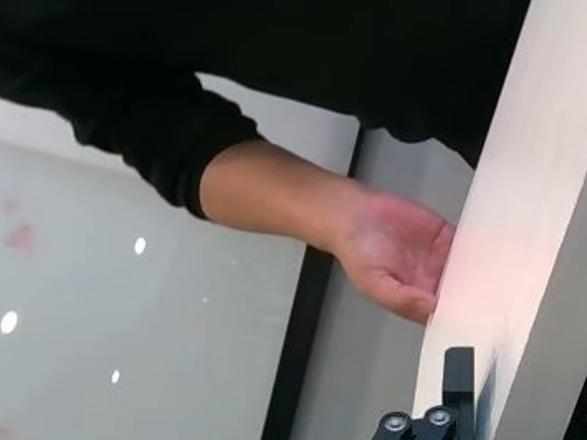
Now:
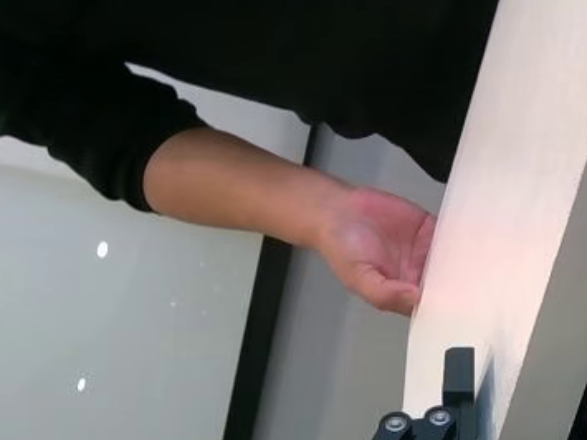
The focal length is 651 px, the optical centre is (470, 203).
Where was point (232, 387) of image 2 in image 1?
[272, 383]
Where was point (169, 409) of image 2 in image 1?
[211, 402]
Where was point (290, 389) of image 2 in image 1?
[328, 387]
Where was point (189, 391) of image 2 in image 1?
[231, 385]
